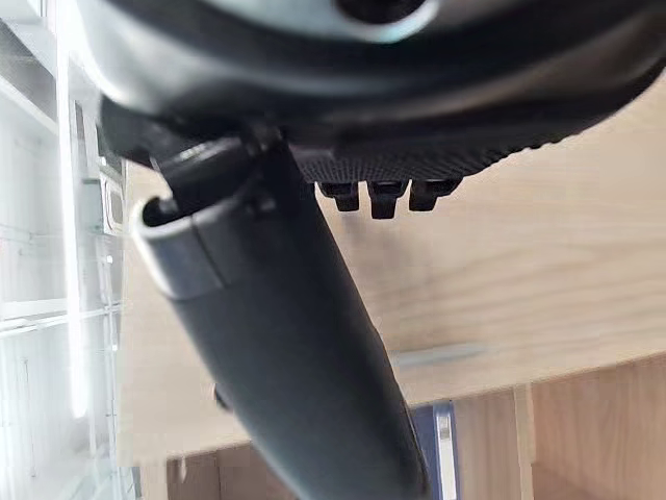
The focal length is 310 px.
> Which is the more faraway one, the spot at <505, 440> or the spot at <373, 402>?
I'd go with the spot at <505, 440>.
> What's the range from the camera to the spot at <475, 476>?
I'd say 18.2 inches.
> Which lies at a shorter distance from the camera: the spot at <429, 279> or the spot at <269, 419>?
The spot at <269, 419> is closer to the camera.
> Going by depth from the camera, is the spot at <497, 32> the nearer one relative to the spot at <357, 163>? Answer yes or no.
yes
